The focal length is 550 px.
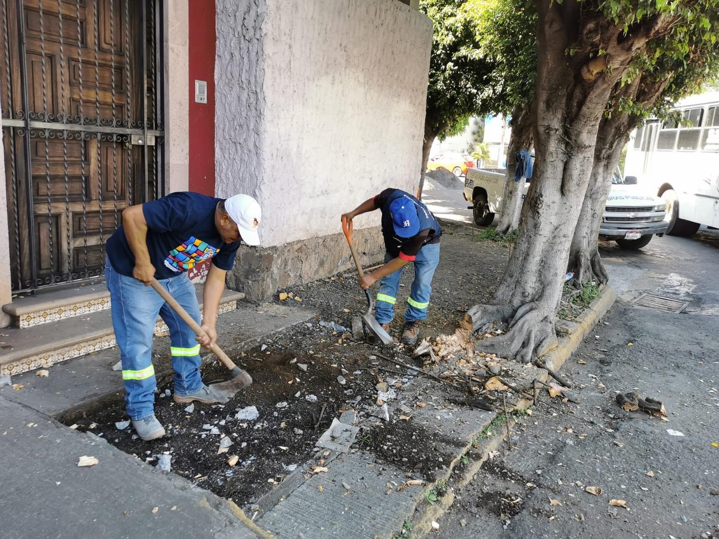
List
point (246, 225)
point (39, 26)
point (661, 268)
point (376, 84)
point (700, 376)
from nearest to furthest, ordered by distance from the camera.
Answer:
point (246, 225) < point (39, 26) < point (700, 376) < point (376, 84) < point (661, 268)

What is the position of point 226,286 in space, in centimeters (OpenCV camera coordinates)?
(-142, 18, 586)

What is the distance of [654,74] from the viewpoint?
21.3 feet

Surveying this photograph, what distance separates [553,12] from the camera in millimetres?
5176

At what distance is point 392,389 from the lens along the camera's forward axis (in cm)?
425

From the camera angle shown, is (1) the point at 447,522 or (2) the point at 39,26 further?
(2) the point at 39,26

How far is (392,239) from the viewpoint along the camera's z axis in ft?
17.0

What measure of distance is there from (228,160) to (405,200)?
6.74 feet

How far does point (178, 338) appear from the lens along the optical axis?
11.7 feet

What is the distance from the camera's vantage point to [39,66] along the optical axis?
430 cm

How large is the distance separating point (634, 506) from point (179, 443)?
9.00ft

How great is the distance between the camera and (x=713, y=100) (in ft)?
39.2

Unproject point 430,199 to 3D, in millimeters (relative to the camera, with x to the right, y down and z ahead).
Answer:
(2812, -2765, 21734)

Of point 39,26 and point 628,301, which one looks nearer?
point 39,26

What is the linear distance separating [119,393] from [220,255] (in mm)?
1244

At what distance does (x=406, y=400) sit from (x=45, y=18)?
159 inches

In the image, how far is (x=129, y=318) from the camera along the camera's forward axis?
10.3 ft

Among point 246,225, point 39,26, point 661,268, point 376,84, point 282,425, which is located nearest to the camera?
point 246,225

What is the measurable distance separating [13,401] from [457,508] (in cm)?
273

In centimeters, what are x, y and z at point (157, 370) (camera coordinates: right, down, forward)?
(-149, 74, 405)

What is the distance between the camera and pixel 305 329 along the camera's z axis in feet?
17.5

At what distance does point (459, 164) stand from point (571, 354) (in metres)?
26.0
